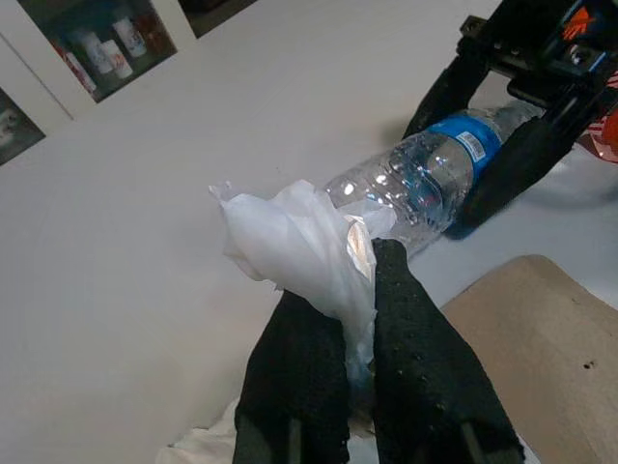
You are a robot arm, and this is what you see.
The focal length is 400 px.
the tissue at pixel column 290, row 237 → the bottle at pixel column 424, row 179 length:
13.6 cm
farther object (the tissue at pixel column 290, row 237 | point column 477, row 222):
point column 477, row 222
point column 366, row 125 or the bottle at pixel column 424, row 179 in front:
the bottle at pixel column 424, row 179
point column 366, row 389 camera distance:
6.7 cm
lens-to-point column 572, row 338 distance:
15.9 cm
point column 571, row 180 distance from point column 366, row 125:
14.4 cm
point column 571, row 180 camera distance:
21.3 cm
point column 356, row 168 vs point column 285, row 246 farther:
point column 356, row 168
